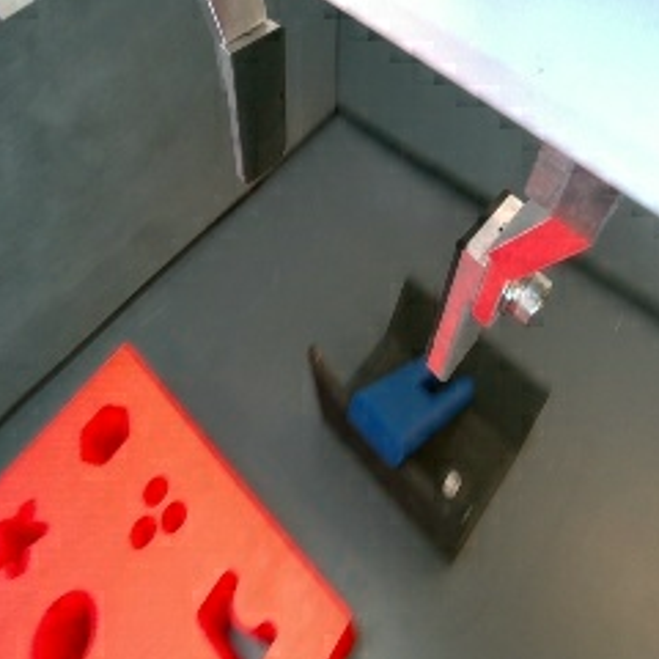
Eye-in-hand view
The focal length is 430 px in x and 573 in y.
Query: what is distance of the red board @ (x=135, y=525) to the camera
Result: around 26.5 centimeters
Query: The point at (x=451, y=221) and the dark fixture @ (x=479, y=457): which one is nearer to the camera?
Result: the dark fixture @ (x=479, y=457)
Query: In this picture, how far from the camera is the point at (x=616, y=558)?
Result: around 27.2 centimeters
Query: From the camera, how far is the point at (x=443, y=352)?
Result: around 12.5 centimeters
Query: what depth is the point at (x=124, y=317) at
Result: around 41.2 centimeters
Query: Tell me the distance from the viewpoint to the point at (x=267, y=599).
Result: around 23.8 centimeters
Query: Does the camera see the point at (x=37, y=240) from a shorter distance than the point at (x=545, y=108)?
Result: no
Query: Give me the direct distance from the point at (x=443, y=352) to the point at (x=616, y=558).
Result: around 23.2 centimeters
